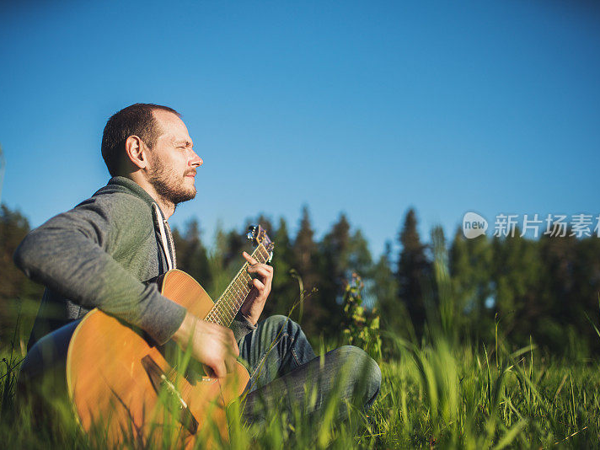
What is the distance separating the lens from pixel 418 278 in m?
1.24

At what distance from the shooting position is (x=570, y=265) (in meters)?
36.5

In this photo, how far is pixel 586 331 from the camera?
2758 cm

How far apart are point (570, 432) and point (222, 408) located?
1.46m

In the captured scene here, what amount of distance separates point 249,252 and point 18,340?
1.41 m

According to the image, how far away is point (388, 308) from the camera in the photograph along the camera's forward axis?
54.3 inches

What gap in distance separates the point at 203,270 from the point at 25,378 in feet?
2.52

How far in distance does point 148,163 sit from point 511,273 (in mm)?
39943

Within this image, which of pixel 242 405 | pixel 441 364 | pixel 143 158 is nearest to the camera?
pixel 441 364

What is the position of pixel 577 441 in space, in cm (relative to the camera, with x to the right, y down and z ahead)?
(105, 82, 153)

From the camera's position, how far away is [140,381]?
5.37ft

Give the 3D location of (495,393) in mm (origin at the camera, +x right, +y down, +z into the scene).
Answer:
(796, 683, 1663)

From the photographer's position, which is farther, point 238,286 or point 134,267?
point 238,286

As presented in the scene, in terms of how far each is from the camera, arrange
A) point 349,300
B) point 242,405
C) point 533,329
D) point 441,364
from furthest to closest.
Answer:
1. point 533,329
2. point 349,300
3. point 242,405
4. point 441,364

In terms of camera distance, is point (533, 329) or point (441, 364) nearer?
point (441, 364)

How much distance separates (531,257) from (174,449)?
1638 inches

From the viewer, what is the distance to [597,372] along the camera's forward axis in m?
3.37

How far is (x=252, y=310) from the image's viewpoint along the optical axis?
8.85ft

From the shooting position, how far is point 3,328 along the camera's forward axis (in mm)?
2113

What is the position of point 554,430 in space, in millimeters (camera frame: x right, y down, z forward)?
(1051, 846, 1681)

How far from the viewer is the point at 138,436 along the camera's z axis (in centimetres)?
148

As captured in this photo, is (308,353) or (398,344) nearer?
(398,344)

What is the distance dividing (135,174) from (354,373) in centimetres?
166
